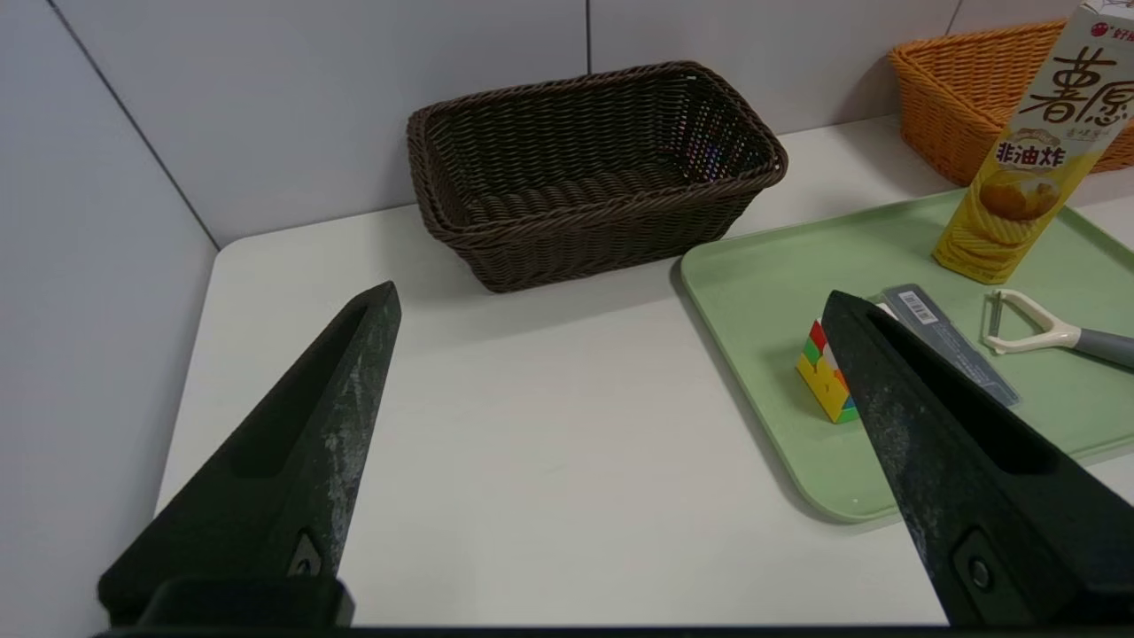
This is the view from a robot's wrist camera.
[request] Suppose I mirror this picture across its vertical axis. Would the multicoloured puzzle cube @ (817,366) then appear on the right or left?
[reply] left
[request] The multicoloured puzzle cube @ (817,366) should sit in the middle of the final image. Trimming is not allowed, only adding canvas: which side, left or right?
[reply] right
